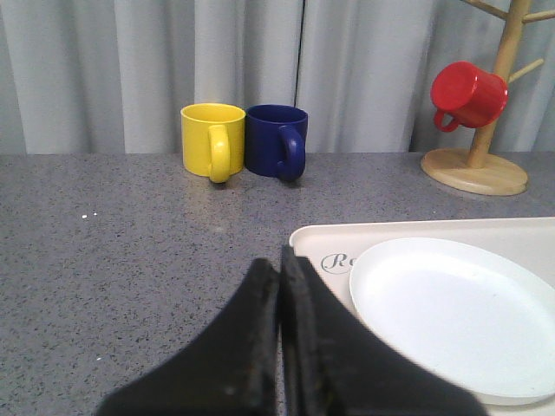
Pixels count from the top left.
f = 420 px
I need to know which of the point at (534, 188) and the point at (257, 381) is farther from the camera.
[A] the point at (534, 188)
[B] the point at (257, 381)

[A] the point at (534, 188)

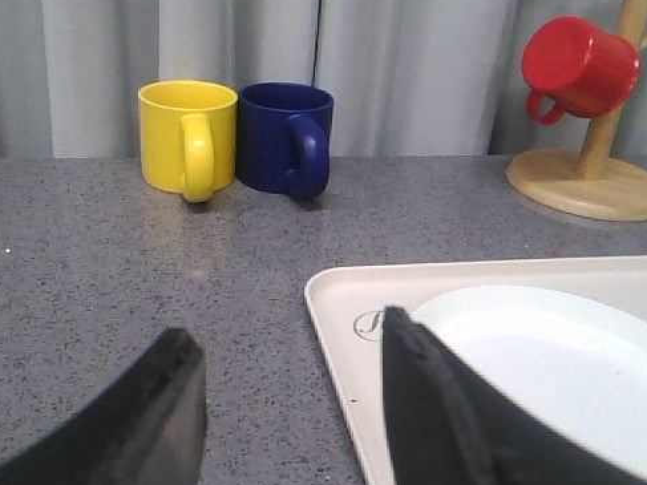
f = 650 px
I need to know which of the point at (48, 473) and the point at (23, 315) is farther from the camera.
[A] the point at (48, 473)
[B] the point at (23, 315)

[B] the point at (23, 315)

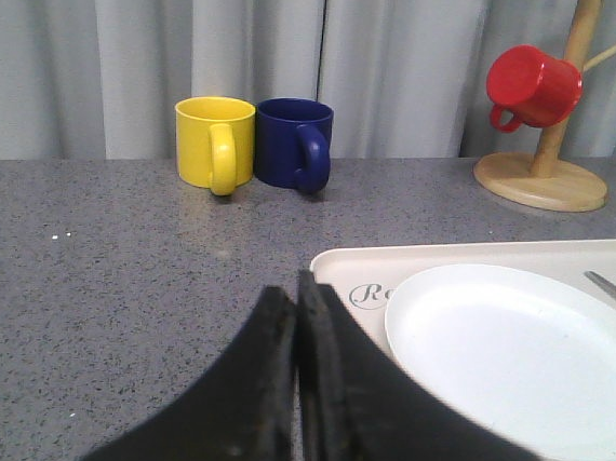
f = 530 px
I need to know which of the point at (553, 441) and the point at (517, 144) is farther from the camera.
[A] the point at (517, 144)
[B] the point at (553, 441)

[A] the point at (517, 144)

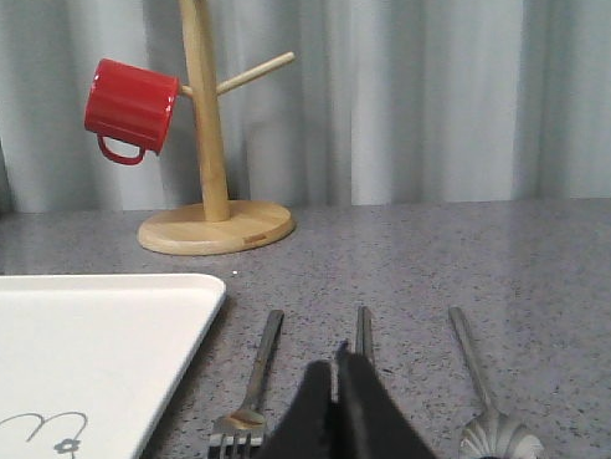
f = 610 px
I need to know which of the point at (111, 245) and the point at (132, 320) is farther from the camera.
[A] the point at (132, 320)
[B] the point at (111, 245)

[B] the point at (111, 245)

